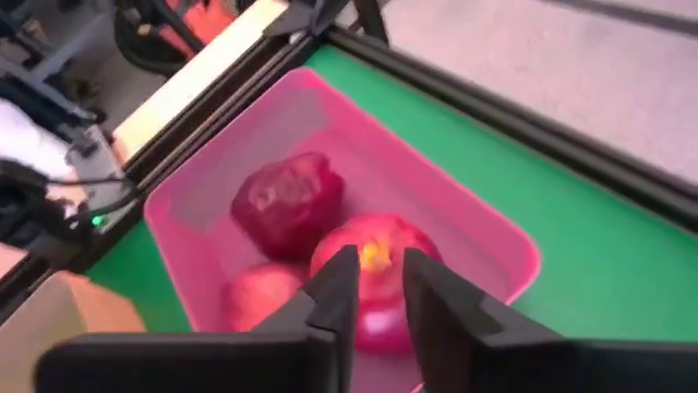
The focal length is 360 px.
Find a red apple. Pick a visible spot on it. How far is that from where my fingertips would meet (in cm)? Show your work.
Where the fingertips would meet: at (385, 259), depth: about 10.9 cm
Red apple: at (263, 288), depth: about 22.6 cm
Forward = object depth - fingertip depth = 22.6 - 10.9 = 11.7 cm
Right of the fingertips: about -6.6 cm
Down from the fingertips: about 3.9 cm
Straight-line distance = sqrt(forward^2 + right^2 + down^2) = sqrt(11.7^2 + (-6.6)^2 + 3.9^2) = 14.0 cm
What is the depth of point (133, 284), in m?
0.35
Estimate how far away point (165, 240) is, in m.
0.28
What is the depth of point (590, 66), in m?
1.25
